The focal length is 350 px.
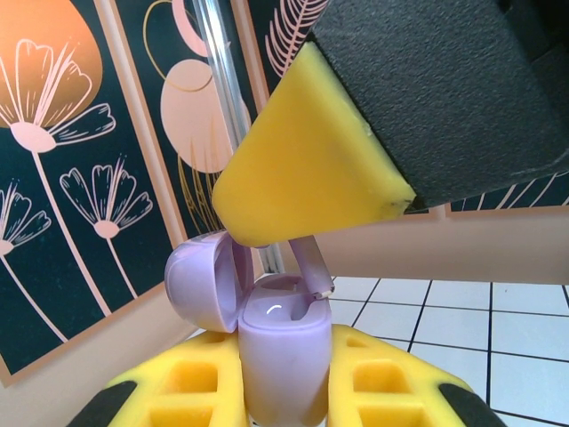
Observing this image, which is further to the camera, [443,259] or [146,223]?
[443,259]

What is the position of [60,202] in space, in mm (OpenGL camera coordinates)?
(-337, 20, -528)

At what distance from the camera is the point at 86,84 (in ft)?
1.877

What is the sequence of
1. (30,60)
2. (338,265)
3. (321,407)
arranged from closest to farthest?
1. (321,407)
2. (30,60)
3. (338,265)

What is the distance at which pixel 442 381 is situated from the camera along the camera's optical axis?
70mm

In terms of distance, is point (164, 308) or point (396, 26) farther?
point (164, 308)

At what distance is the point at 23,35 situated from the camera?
50.0cm

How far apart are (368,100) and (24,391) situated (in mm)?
611

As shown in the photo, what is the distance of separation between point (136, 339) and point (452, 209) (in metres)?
0.637

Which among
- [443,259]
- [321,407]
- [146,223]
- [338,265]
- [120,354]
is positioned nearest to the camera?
[321,407]

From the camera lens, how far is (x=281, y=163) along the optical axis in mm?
65

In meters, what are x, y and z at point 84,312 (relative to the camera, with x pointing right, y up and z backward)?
(-0.310, -0.152, -0.547)

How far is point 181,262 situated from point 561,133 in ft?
0.259

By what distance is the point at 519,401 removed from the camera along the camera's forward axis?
1.254 feet

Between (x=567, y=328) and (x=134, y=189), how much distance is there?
0.702 metres

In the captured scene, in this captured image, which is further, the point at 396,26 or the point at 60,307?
the point at 60,307

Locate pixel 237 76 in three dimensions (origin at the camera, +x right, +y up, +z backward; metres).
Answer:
(-0.106, 0.328, -0.831)

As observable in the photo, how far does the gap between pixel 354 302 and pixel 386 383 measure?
60.7 centimetres

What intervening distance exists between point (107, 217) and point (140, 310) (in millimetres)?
175

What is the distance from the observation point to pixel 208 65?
81.5 cm

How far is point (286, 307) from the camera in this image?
8.5 centimetres

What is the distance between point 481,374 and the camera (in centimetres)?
42.8

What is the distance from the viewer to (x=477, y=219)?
2.188 feet
